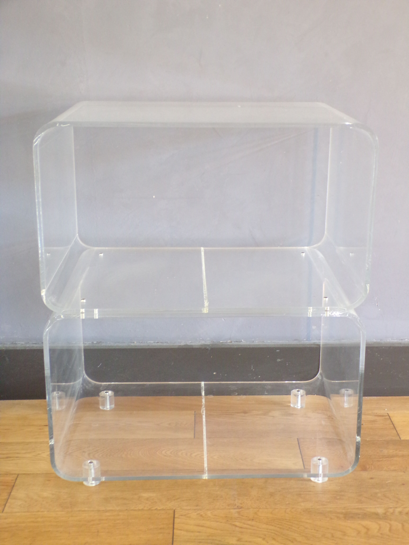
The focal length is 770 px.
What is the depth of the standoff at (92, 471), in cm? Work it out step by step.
Endpoints: (91, 459), (91, 486)
Physical size ≈ 5.4 cm
Size in the image = 486 - 459 = 27 px
Distance = focal length · physical size / size in the image = 770 · 5.4 / 27 = 154.0 cm
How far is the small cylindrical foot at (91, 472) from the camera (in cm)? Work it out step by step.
Endpoints: (91, 459), (91, 486)
Physical size ≈ 5.4 cm
Size in the image = 486 - 459 = 27 px
Distance = focal length · physical size / size in the image = 770 · 5.4 / 27 = 154.0 cm
